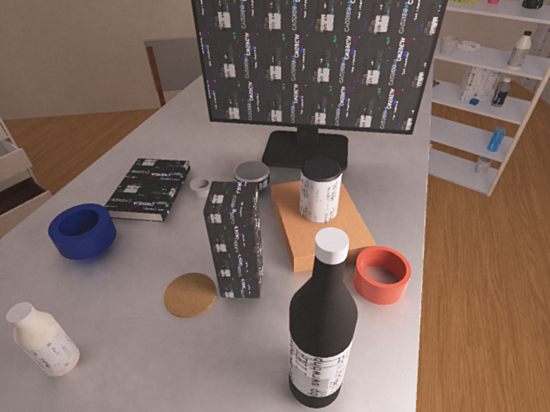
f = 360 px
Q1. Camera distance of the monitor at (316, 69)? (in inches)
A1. 32.3 in

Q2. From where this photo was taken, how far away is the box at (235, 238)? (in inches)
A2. 21.0 in

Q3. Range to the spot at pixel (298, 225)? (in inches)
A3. 27.9 in

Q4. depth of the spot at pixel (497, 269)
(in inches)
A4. 67.8 in

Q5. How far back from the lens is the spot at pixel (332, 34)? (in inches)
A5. 30.2 in

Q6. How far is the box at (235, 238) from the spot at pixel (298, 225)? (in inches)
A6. 8.1 in

